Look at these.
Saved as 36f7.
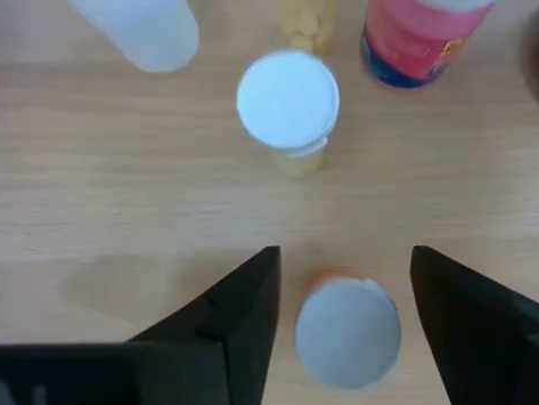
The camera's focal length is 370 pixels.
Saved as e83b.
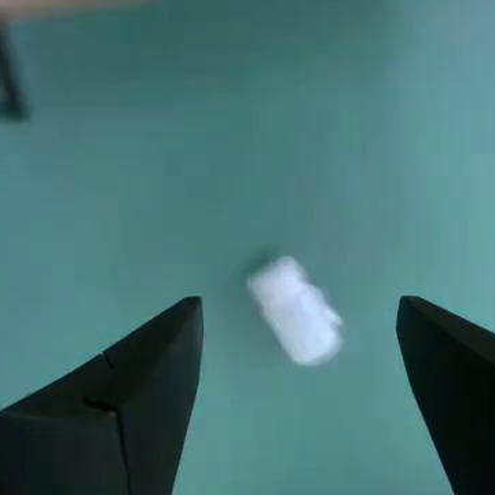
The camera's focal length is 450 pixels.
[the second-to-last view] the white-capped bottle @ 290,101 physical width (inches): 1.0
